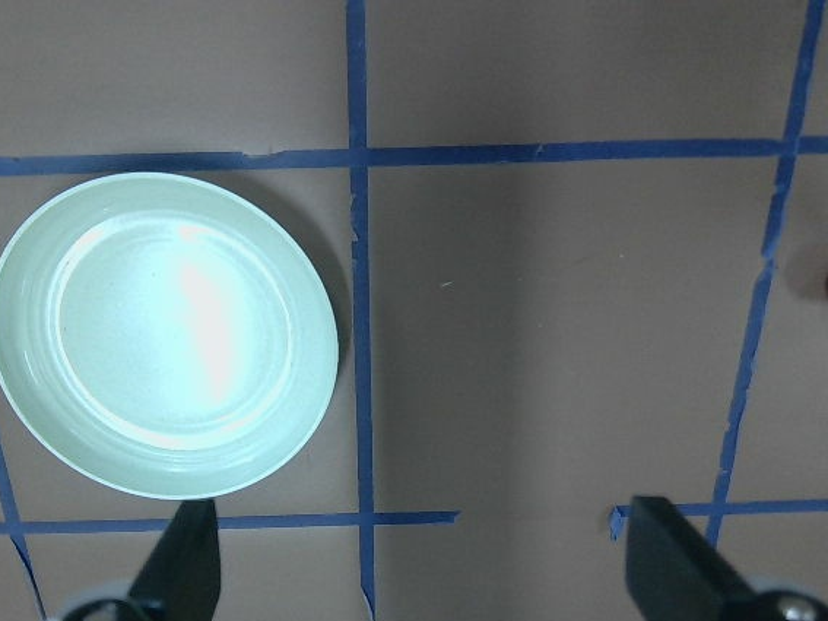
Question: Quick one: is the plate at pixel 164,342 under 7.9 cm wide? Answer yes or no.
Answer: No

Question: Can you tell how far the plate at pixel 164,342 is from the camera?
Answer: Roughly 0.41 m

